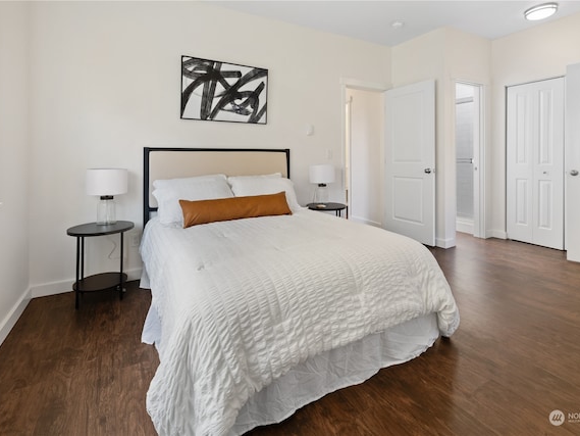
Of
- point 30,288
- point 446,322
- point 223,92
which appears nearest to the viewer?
point 446,322

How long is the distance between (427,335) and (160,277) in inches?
60.9

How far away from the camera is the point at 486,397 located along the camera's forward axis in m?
1.54

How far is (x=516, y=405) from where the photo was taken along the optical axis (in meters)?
1.48

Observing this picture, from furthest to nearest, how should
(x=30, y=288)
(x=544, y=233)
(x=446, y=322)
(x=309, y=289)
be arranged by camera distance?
(x=544, y=233) → (x=30, y=288) → (x=446, y=322) → (x=309, y=289)

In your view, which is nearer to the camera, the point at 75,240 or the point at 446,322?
the point at 446,322

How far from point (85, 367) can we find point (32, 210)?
1658 millimetres

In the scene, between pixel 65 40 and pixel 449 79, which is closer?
pixel 65 40

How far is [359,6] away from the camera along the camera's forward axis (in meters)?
3.51

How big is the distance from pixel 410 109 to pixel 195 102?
272 cm

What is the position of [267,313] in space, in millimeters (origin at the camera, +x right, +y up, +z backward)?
(-90, -386, -1378)

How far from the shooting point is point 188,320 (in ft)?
4.13

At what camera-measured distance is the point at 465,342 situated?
201cm

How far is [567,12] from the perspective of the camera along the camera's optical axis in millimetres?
3679

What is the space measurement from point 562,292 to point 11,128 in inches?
173

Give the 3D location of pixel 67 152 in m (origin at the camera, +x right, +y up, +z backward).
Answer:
(-1.88, 0.55, -2.94)

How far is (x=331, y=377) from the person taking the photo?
163cm

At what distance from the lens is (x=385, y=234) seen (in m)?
2.16

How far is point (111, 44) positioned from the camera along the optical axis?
3044mm

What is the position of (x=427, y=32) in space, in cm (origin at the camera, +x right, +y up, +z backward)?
(170, 229, -418)

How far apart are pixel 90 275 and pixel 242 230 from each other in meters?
1.67

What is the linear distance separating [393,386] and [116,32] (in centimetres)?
348

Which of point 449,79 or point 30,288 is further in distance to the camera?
point 449,79
